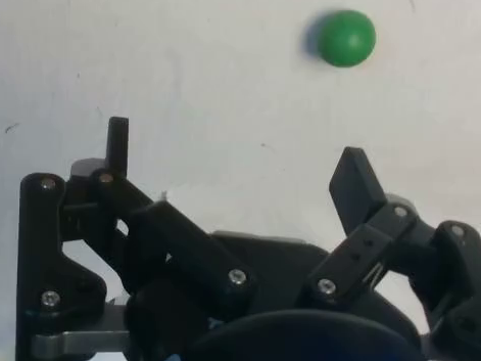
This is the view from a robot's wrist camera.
Operator: what is distance of the green ball at column 348, row 36 to the camera
(Unit: centimetres) A rough figure will do.
Robot: 47 cm
Operator: Could you tell me the width of the green ball at column 348, row 36, in centimetres? A rough figure will do.
Robot: 4 cm
